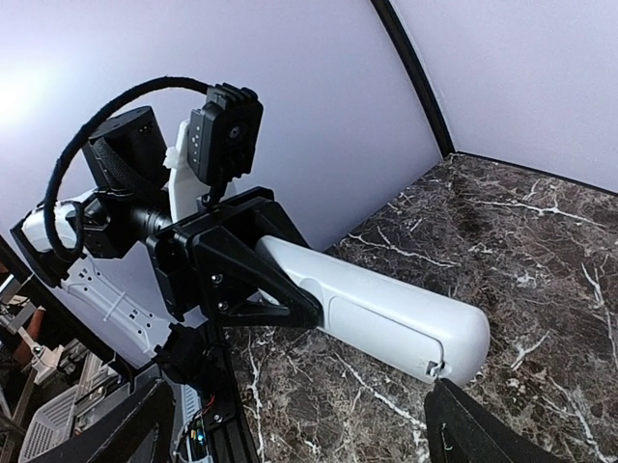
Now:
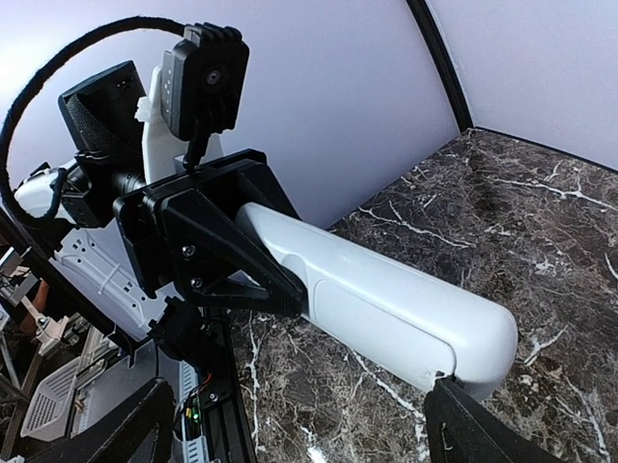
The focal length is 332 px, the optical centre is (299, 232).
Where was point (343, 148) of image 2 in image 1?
[332, 178]
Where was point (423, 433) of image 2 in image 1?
[421, 438]
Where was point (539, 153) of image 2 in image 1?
[517, 174]
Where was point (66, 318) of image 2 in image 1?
[61, 347]
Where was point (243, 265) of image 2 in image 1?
[268, 289]
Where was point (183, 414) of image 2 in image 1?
[188, 436]
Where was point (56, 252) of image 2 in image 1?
[63, 280]
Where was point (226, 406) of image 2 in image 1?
[230, 426]
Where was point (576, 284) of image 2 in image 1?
[556, 293]
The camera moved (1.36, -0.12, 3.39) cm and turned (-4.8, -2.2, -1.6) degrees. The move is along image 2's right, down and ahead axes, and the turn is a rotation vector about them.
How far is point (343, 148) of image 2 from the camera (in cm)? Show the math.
Match in image 1: (332, 178)
Lens distortion: small
Corrected for the turn = (332, 178) rotated by (4.8, 2.2, 1.6) degrees = (348, 150)
Shift in x = 348 − 343 = 5 px, too small to triangulate
Estimated depth ≈ 69.0 cm
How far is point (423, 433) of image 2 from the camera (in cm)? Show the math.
Match in image 1: (421, 438)
Lens distortion: too large to triangulate
Estimated depth ≈ 29.8 cm
